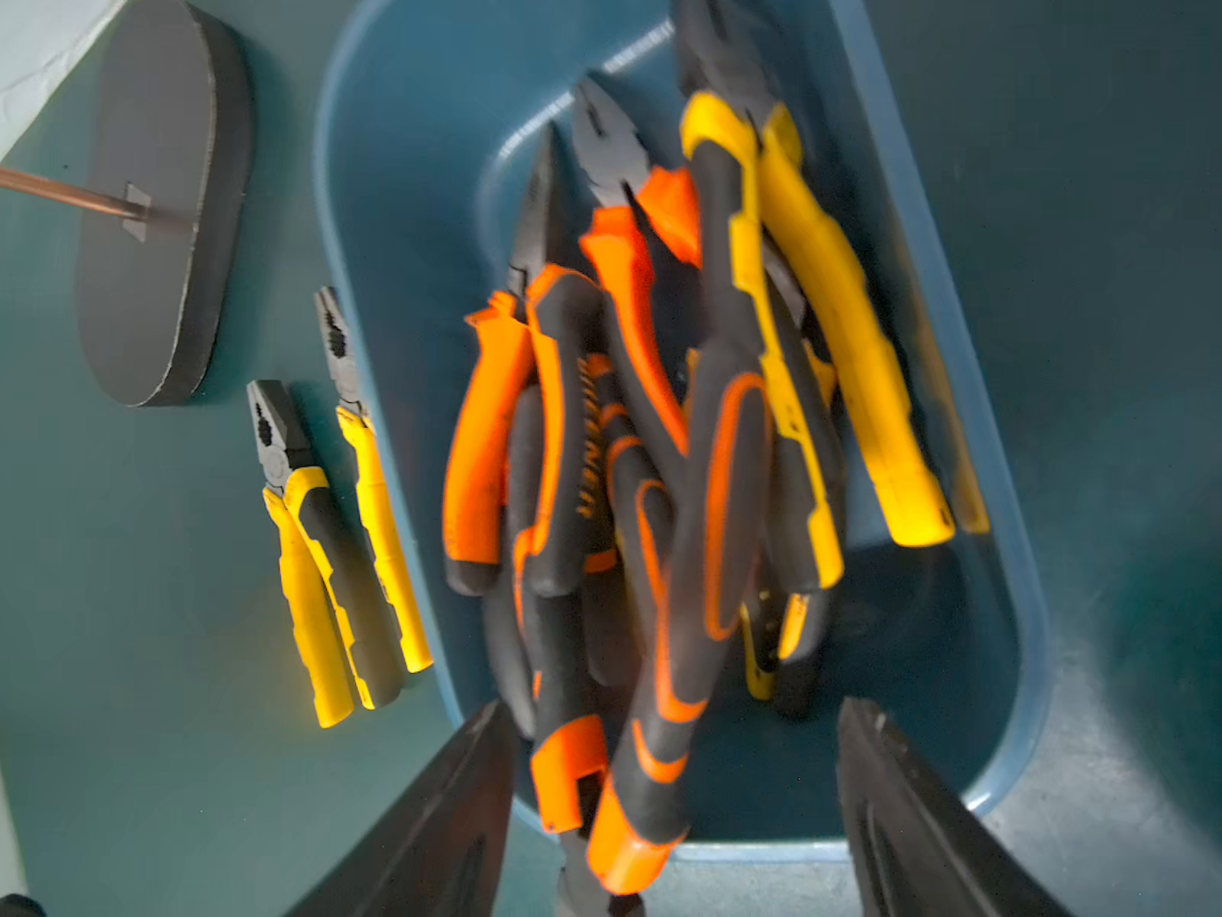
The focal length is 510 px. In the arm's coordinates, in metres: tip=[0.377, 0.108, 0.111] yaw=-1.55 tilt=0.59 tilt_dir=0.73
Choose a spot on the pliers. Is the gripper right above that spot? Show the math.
Pliers: pixel (324, 565)
Going straight down, the gripper lands at: (686, 712)
Offset right in the picture: about -0.227 m
Offset up in the picture: about -0.012 m, ignoring height (the point only appears above the landing spot because of the viewpoint)
Picture right, in the arm's axes = (cos(yaw), sin(yaw)) = (cos(-1.55), sin(-1.55)) = (0.021, -1.000)
Picture up, in the arm's axes = (-sin(yaw), cos(yaw)) = (1.000, 0.021)
Move = offset right * picture right + offset up * picture up = -0.227 * (0.021, -1.000) + (-0.012) * (1.000, 0.021) = (-0.017, 0.227) m
New position = tip + move = (0.377, 0.108) + (-0.017, 0.227) = (0.360, 0.335) m
Length of the move = sqrt((-0.017)^2 + 0.227^2) = 0.228 m
Lined up (within 0.02 m)? 0.228 >= 0.02, so no
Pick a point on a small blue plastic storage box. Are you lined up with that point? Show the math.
Small blue plastic storage box: pixel (451, 78)
Going straight down, the gripper lands at: (686, 712)
Offset right in the picture: about -0.109 m
Offset up in the picture: about 0.171 m
Picture right, in the arm's axes = (cos(yaw), sin(yaw)) = (cos(-1.55), sin(-1.55)) = (0.021, -1.000)
Picture up, in the arm's axes = (-sin(yaw), cos(yaw)) = (1.000, 0.021)
Move = offset right * picture right + offset up * picture up = -0.109 * (0.021, -1.000) + 0.171 * (1.000, 0.021) = (0.169, 0.113) m
New position = tip + move = (0.377, 0.108) + (0.169, 0.113) = (0.546, 0.221) m
Length of the move = sqrt(0.169^2 + 0.113^2) = 0.203 m
Lined up (within 0.02 m)? 0.203 >= 0.02, so no
